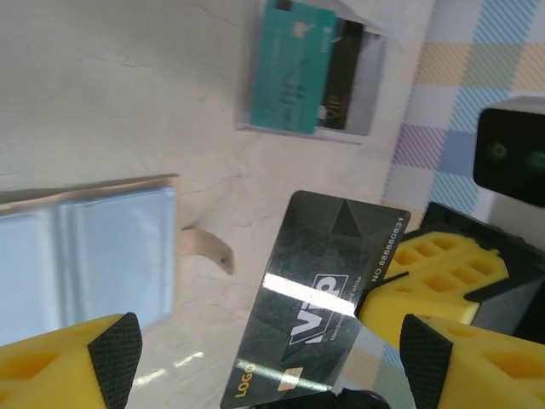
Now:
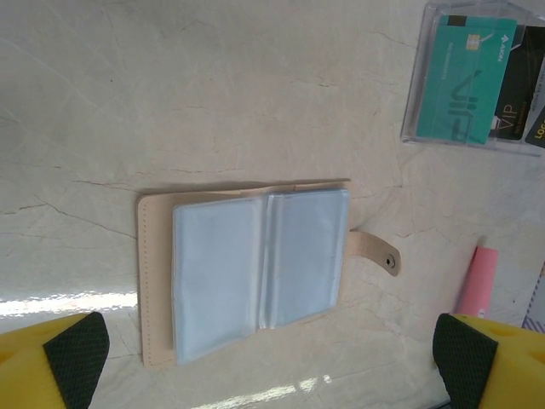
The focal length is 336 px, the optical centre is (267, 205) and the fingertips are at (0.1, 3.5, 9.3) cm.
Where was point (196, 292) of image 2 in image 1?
out of view
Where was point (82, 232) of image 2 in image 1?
out of view
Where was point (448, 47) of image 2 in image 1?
[276, 31]
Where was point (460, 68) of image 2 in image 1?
[288, 55]
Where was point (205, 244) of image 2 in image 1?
out of view
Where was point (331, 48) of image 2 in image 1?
[136, 19]
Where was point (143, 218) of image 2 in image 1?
out of view
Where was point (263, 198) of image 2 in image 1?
[52, 209]
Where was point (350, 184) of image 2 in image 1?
[177, 180]
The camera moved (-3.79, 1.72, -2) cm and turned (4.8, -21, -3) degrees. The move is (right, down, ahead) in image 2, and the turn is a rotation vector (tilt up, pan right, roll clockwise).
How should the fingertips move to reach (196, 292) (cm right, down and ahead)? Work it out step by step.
In image 1: out of view, so can't triangulate
Depth by eye ≈ 19.1 cm
Right of the camera = (x - centre x) · depth / focal length = (196 - 267) · 19.1 / 336 = -4.0 cm
Down from the camera = (y - centre y) · depth / focal length = (292 - 205) · 19.1 / 336 = 4.9 cm
From the fingertips = (right, down, depth) - fingertips = (-4.0, 4.9, 19.1) - (0.1, 3.5, 9.3) = (-4.1, 1.4, 9.8) cm
Between the fingers? no
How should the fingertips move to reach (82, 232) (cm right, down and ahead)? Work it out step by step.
In image 1: out of view, so can't triangulate
Depth by eye ≈ 16.1 cm
Right of the camera = (x - centre x) · depth / focal length = (82 - 267) · 16.1 / 336 = -8.9 cm
Down from the camera = (y - centre y) · depth / focal length = (232 - 205) · 16.1 / 336 = 1.3 cm
From the fingertips = (right, down, depth) - fingertips = (-8.9, 1.3, 16.1) - (0.1, 3.5, 9.3) = (-9.0, -2.2, 6.8) cm
Between the fingers? no
